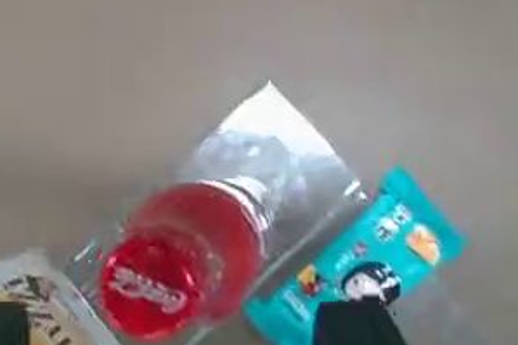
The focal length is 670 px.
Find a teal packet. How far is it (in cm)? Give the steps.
Position in the image: (399, 240)
Edges: (272, 342), (433, 205)
Apparent span = sqrt((433 - 272)**2 + (342 - 205)**2) = 211 px
True span ~ 11.9 cm
Depth = focal length * true span / apparent span = 670 * 11.9 / 211 = 37.8 cm
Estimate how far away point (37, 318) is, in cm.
29.7
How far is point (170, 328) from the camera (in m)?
0.171
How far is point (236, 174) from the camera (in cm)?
35.8
